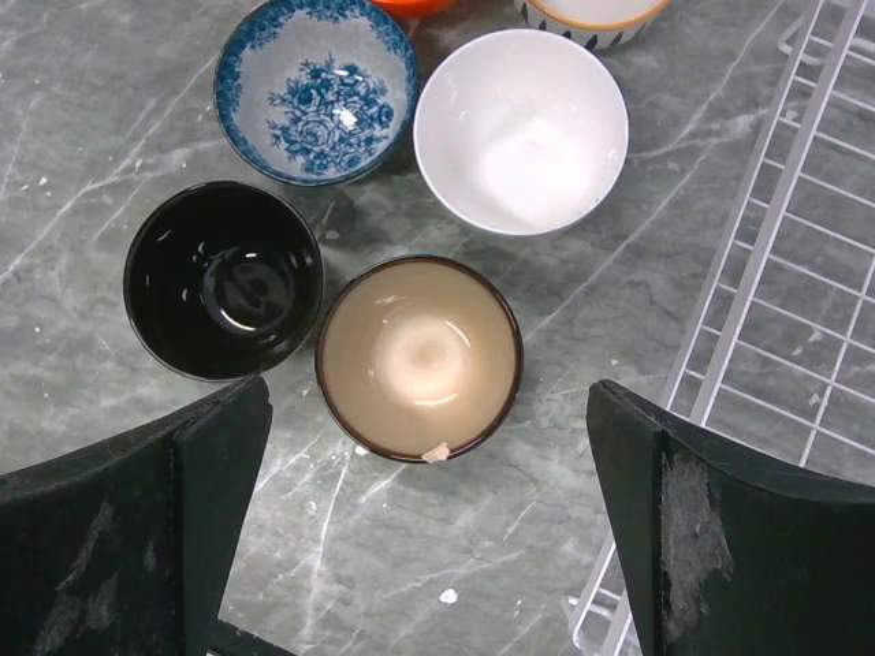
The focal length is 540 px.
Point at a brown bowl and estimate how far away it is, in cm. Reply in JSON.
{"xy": [420, 340], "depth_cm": 34.8}
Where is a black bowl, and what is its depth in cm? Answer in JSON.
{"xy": [223, 267], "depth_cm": 34.3}
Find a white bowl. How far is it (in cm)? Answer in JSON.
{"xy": [596, 23], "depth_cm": 31.5}
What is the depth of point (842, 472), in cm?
33.8
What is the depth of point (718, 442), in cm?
9.8
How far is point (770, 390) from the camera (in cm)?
34.3
